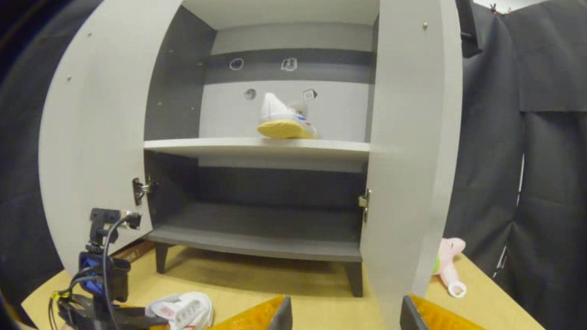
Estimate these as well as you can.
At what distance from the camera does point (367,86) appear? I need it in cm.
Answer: That's 63.2 cm.
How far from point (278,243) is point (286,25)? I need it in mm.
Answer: It comes to 692 mm.
